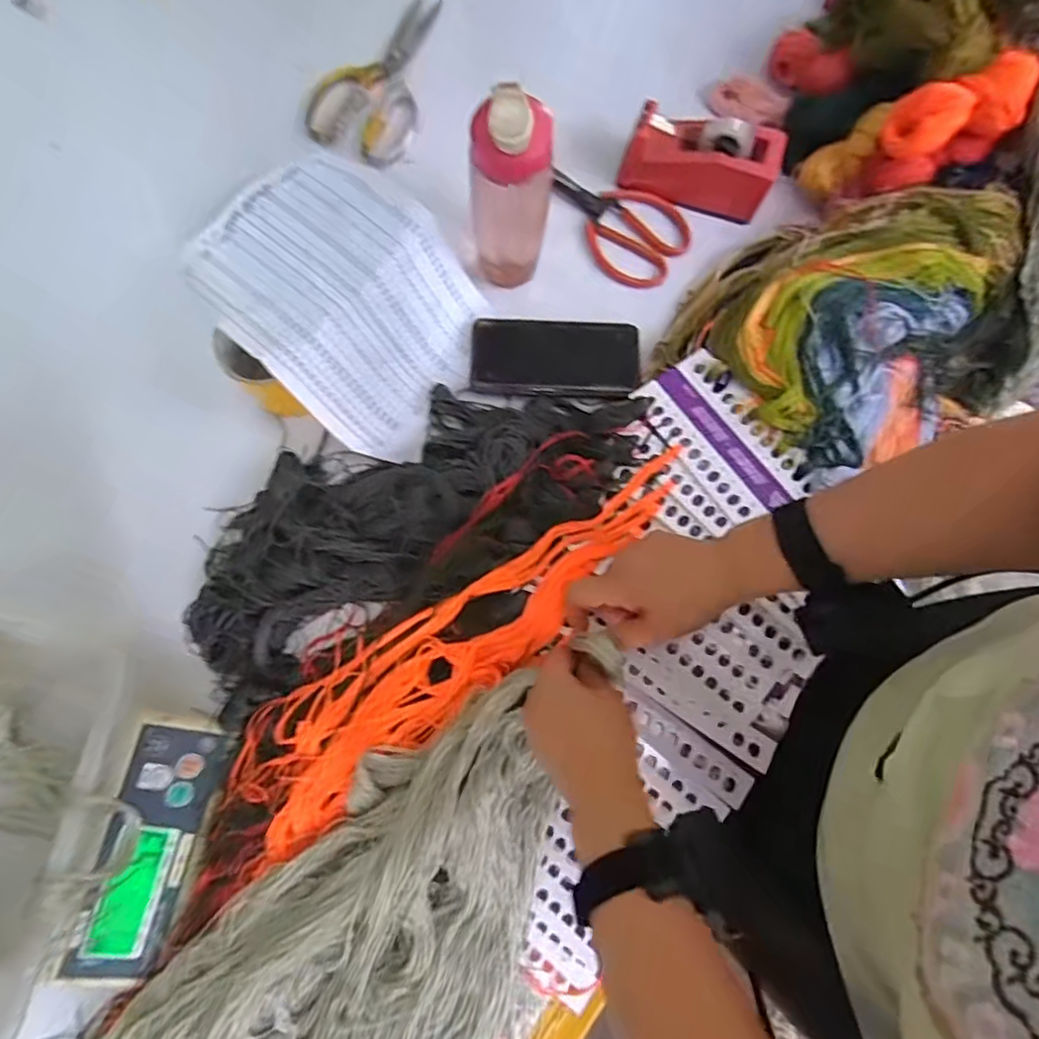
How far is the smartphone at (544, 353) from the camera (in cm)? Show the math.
Edges: (470, 357), (640, 361)
Real span across the view ≈ 17.0 cm
Span in pixels = √((640 - 470)² + (361 - 357)²) = 170 px
Focal length ≈ 620 px
Depth = focal length · real span / span in pixels = 620 · 17.0 / 170 = 62.0 cm
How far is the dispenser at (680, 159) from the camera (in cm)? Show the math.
Edges: (630, 139), (781, 176)
Real span across the view ≈ 15.9 cm
Span in pixels = √((781 - 630)² + (176 - 139)²) = 155 px
Depth = focal length · real span / span in pixels = 620 · 15.9 / 155 = 63.6 cm
